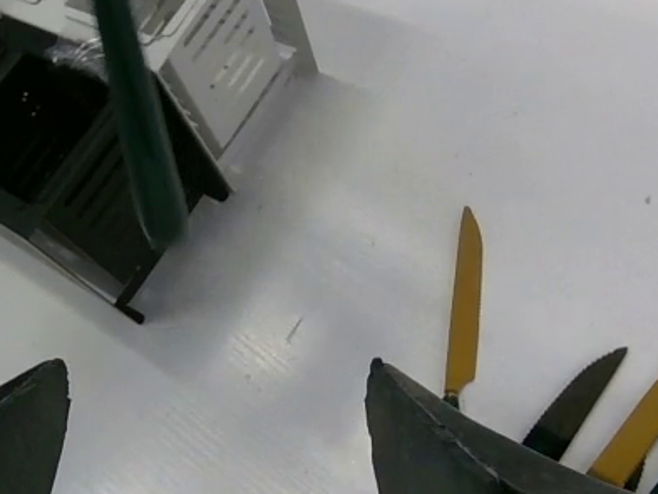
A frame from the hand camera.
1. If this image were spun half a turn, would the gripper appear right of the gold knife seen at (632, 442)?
Yes.
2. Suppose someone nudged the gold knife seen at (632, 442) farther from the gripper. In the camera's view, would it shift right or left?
Right.
